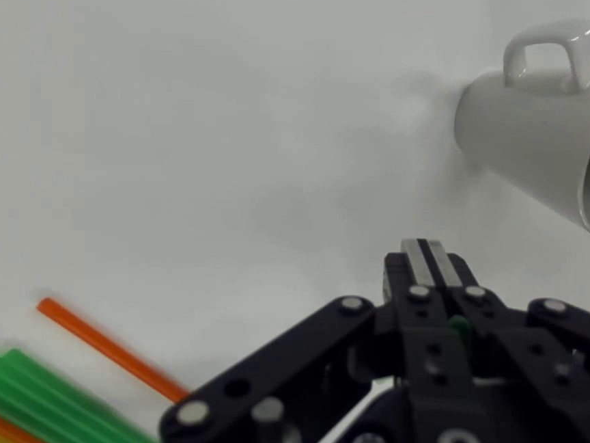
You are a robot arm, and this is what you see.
For this image, determine the depth of pixel <507, 141>. Give it in mm. Number only.
=> 261
How far does the camera sit from pixel <402, 36>? Give it in mm. Number only.
=> 269
For this image, determine the depth of pixel <261, 383>. Give it in mm. Number only.
=> 93
